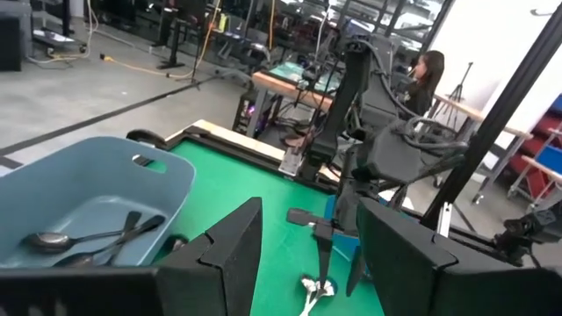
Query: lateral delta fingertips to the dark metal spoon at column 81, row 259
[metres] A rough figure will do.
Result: 0.28 m left.
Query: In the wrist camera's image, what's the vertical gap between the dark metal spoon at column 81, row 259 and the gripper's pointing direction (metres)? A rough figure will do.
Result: Nudge it 0.19 m down.
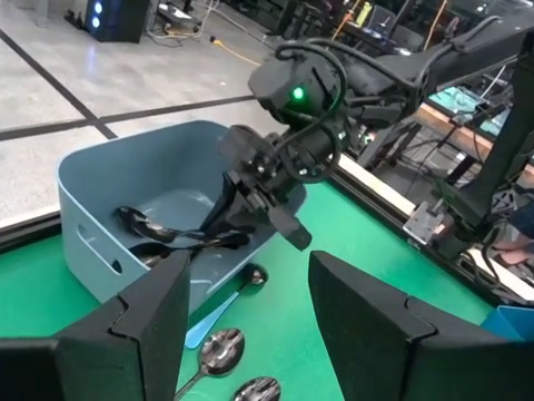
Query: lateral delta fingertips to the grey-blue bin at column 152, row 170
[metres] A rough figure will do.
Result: 0.10 m left.
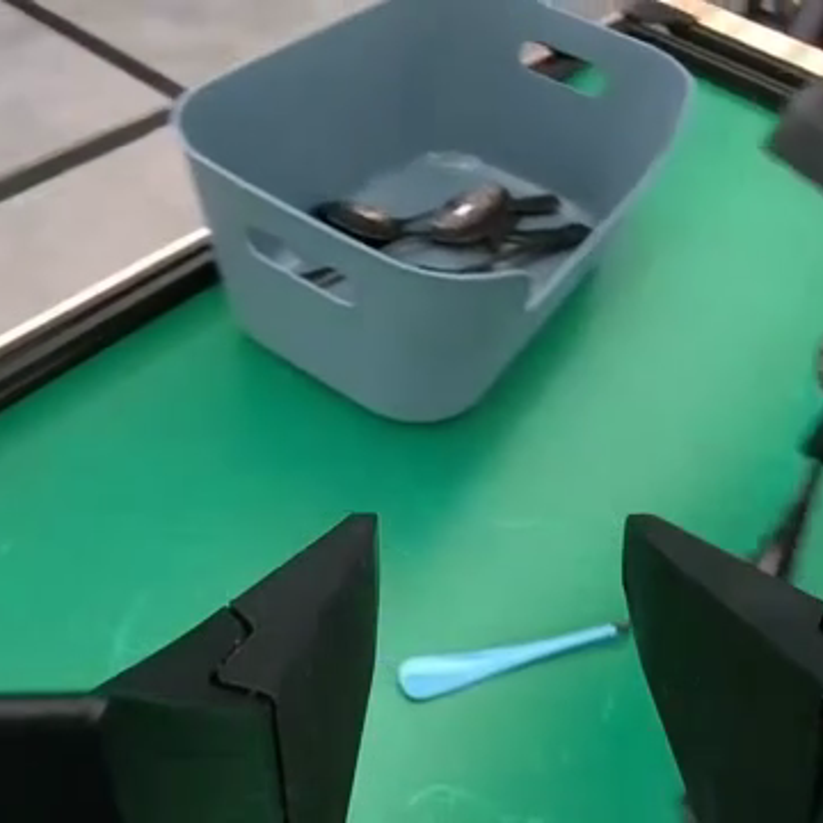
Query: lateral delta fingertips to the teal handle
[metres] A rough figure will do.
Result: 0.01 m left.
